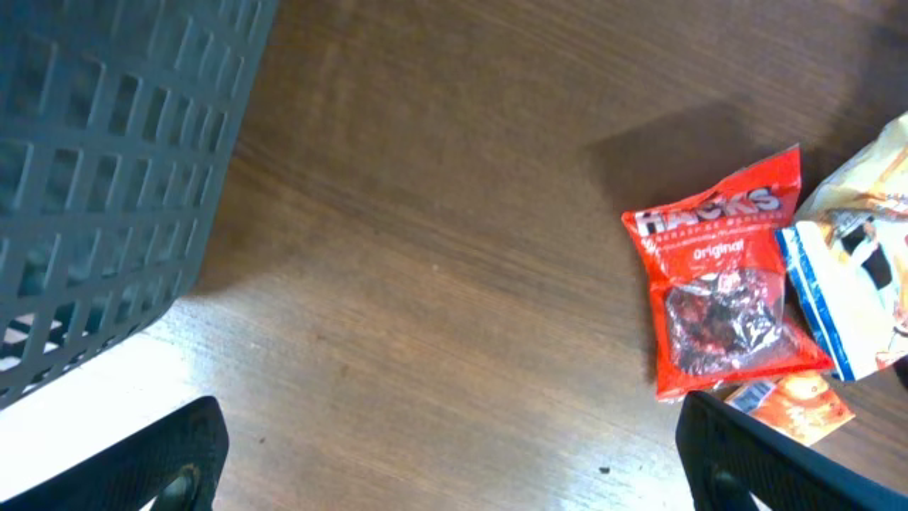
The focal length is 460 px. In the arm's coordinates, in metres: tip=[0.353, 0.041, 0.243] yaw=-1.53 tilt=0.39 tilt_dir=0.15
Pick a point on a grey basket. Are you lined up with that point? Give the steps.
Grey basket: pixel (128, 71)
Going straight down, the gripper lands at: (470, 277)
Offset right in the picture: about -0.147 m
Offset up in the picture: about 0.105 m
Picture right, in the arm's axes = (cos(yaw), sin(yaw)) = (cos(-1.53), sin(-1.53)) = (0.041, -0.999)
Picture up, in the arm's axes = (-sin(yaw), cos(yaw)) = (0.999, 0.041)
Move = offset right * picture right + offset up * picture up = -0.147 * (0.041, -0.999) + 0.105 * (0.999, 0.041) = (0.099, 0.151) m
New position = tip + move = (0.353, 0.041) + (0.099, 0.151) = (0.452, 0.192) m
Distance to move = sqrt(0.099^2 + 0.151^2) = 0.181 m
Lined up (within 0.02 m)? 0.181 >= 0.02, so no
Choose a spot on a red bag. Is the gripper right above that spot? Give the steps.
Red bag: pixel (729, 341)
Going straight down, the gripper lands at: (470, 277)
Offset right in the picture: about 0.176 m
Offset up in the picture: about -0.037 m
Picture right, in the arm's axes = (cos(yaw), sin(yaw)) = (cos(-1.53), sin(-1.53)) = (0.041, -0.999)
Picture up, in the arm's axes = (-sin(yaw), cos(yaw)) = (0.999, 0.041)
Move = offset right * picture right + offset up * picture up = 0.176 * (0.041, -0.999) + (-0.037) * (0.999, 0.041) = (-0.030, -0.177) m
New position = tip + move = (0.353, 0.041) + (-0.030, -0.177) = (0.323, -0.136) m
Distance to move = sqrt((-0.030)^2 + (-0.177)^2) = 0.180 m
Lined up (within 0.02 m)? 0.180 >= 0.02, so no
